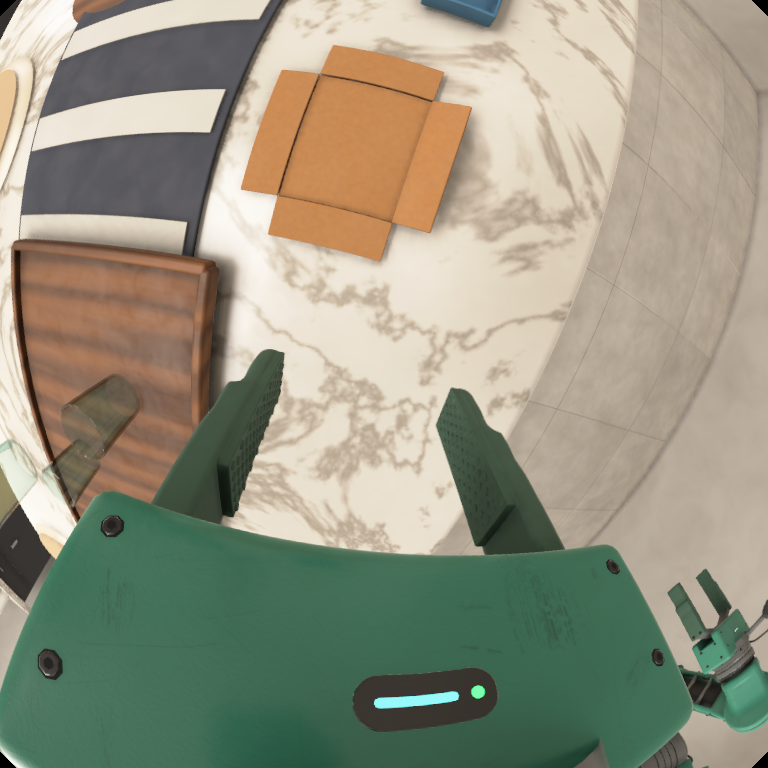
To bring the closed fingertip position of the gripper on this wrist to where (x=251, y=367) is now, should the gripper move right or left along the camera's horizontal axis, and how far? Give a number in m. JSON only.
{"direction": "left", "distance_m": 0.040}

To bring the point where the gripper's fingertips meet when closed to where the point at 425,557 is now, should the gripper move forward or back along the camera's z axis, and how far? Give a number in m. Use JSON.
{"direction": "back", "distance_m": 0.098}

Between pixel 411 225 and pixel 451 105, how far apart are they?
11.5 centimetres

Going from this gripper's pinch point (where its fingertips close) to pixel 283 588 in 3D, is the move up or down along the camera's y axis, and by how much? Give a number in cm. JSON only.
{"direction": "down", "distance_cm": 2.7}

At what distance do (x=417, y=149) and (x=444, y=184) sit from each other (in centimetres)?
4.1

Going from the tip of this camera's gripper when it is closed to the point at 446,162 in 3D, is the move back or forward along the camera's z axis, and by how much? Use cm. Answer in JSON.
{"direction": "forward", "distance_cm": 6.1}

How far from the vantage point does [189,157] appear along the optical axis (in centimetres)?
19.7

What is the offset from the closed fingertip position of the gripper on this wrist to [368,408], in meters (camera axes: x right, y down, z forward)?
(-0.007, 0.024, 0.181)

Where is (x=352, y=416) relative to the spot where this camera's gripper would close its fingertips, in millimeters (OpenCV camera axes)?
(-24, 33, 184)

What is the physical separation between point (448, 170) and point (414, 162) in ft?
0.099

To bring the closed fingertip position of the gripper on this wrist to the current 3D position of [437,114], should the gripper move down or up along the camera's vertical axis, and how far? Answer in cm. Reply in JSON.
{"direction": "up", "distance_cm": 22.2}

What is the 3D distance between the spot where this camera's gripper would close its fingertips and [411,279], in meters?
0.159

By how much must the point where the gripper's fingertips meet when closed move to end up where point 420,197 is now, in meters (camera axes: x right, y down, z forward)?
(0.038, -0.149, 0.079)

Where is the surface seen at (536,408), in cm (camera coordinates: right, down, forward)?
(65.8, 10.6, 127.3)

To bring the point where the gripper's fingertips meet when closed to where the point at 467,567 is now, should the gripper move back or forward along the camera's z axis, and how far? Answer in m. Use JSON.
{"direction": "back", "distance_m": 0.100}

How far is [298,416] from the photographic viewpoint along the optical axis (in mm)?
327

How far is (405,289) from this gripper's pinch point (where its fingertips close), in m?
0.156

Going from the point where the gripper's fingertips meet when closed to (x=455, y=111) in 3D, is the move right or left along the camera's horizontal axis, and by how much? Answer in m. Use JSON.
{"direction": "right", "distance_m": 0.066}

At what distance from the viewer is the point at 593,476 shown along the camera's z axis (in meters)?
1.517

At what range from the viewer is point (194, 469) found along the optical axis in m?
0.062
